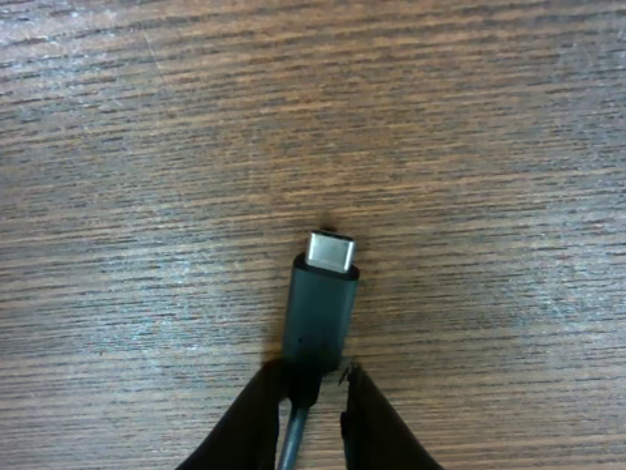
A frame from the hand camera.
Measured from the camera, pixel [582, 31] is 2.5 inches away.
The estimated distance from pixel [522, 200] to pixel [582, 31] is 1.1 inches.
The vector from pixel [77, 387] to pixel [8, 131] has a length of 2.4 inches.
The vector from pixel [67, 174] to pixel [279, 69] has a length of 1.7 inches.
Seen from the camera, pixel [522, 200] lies at a depth of 2.9 inches.
Comparing how far pixel [77, 387] and pixel [587, 55] are from the camera, the farther is pixel [77, 387].
